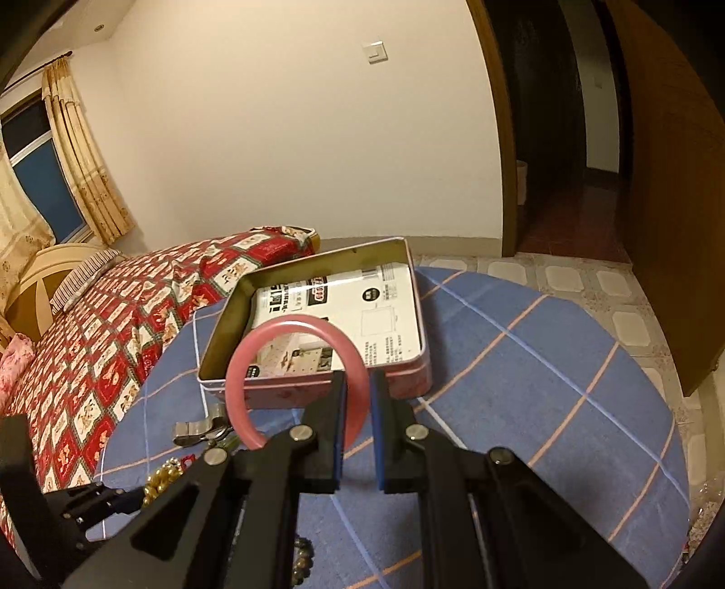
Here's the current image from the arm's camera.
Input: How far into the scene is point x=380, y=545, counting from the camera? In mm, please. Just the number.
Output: 124
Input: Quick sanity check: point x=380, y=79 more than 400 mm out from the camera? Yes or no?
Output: yes
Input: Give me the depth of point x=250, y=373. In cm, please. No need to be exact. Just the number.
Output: 26
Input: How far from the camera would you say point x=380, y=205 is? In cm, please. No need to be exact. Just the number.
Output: 133
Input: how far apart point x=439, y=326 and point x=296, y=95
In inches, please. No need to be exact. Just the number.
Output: 53
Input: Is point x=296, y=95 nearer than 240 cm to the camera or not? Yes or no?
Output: yes
